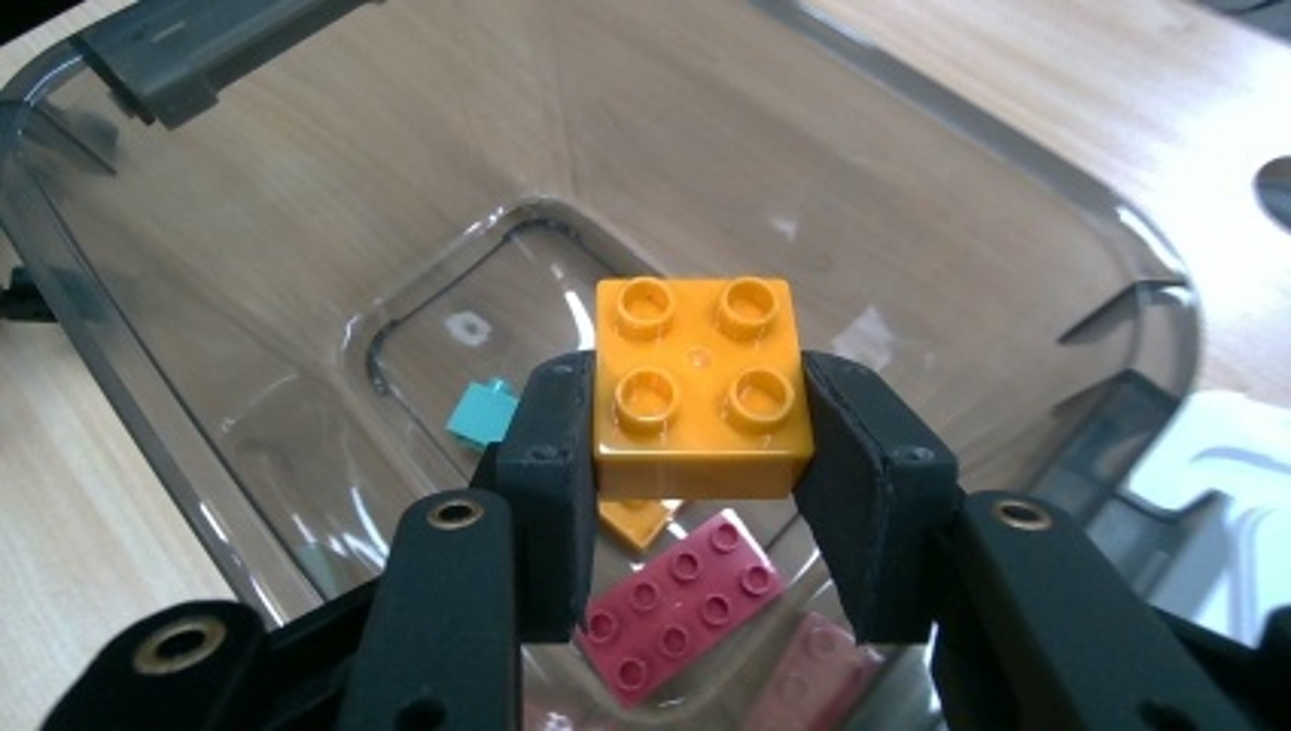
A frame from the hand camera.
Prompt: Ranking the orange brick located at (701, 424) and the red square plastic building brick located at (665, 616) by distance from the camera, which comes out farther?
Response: The red square plastic building brick

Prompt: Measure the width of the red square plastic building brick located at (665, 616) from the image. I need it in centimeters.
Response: 3.1 centimeters

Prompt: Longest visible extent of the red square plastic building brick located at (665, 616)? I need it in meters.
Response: 0.063 meters

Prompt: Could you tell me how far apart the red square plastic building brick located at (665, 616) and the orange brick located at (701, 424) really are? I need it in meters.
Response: 0.135 meters

